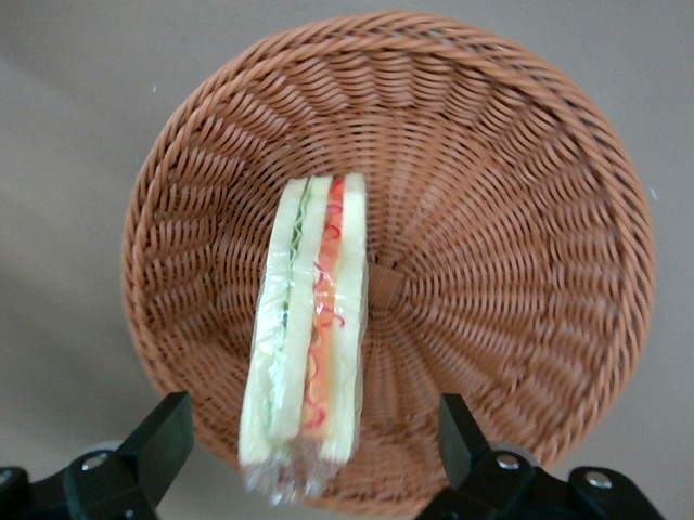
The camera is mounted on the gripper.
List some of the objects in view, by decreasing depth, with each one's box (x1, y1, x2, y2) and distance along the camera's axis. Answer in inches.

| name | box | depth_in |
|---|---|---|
| brown wicker basket | [123, 12, 655, 515] | 10.3 |
| wrapped sandwich | [239, 173, 367, 503] | 7.2 |

